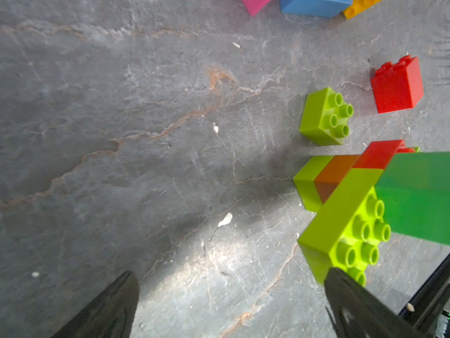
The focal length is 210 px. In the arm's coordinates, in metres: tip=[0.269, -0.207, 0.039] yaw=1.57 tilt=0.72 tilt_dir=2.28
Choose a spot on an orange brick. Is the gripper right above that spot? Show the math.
Orange brick: at (335, 175)
Where the gripper would land: (199, 255)
Error right in the picture ≈ 0.088 m
Error up in the picture ≈ 0.042 m
Picture right, in the arm's axes = (cos(yaw), sin(yaw)) = (cos(1.57), sin(1.57)) = (0.001, 1.000)
Picture up, in the arm's axes = (-sin(yaw), cos(yaw)) = (-1.000, 0.001)
Move = error right * picture right + error up * picture up = 0.088 * (0.001, 1.000) + 0.042 * (-1.000, 0.001) = (-0.042, 0.088) m
Goal = tip + move = (0.269, -0.207) + (-0.042, 0.088) = (0.227, -0.119) m
Length of the move = sqrt((-0.042)^2 + 0.088^2) = 0.098 m
Lined up (within 0.02 m)? 0.098 >= 0.02, so no
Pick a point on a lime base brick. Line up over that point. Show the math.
Lime base brick: at (308, 185)
Where the gripper would land: (199, 255)
Error right in the picture ≈ 0.082 m
Error up in the picture ≈ 0.035 m
Picture right, in the arm's axes = (cos(yaw), sin(yaw)) = (cos(1.57), sin(1.57)) = (0.001, 1.000)
Picture up, in the arm's axes = (-sin(yaw), cos(yaw)) = (-1.000, 0.001)
Move = error right * picture right + error up * picture up = 0.082 * (0.001, 1.000) + 0.035 * (-1.000, 0.001) = (-0.035, 0.082) m
Goal = tip + move = (0.269, -0.207) + (-0.035, 0.082) = (0.234, -0.125) m
Length of the move = sqrt((-0.035)^2 + 0.082^2) = 0.089 m
Lined up before the move (within 0.02 m)? 0.089 >= 0.02, so no
